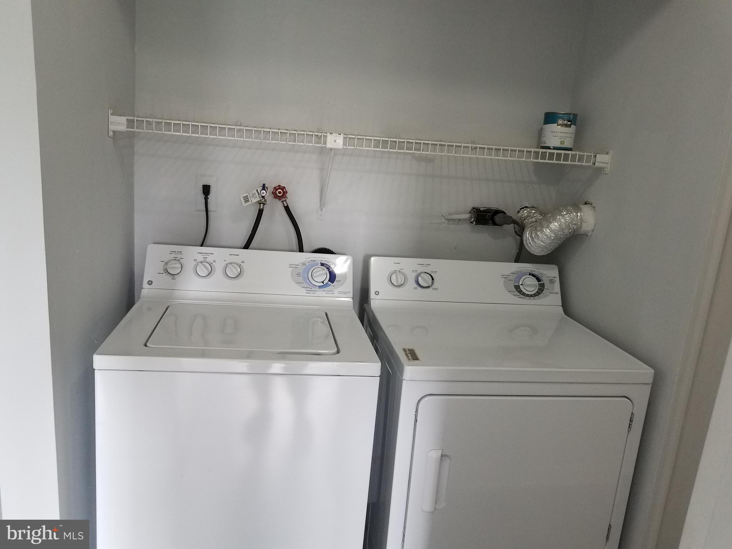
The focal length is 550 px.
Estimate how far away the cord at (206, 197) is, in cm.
187.9
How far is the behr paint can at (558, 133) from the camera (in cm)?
181.0
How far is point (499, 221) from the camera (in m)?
1.985
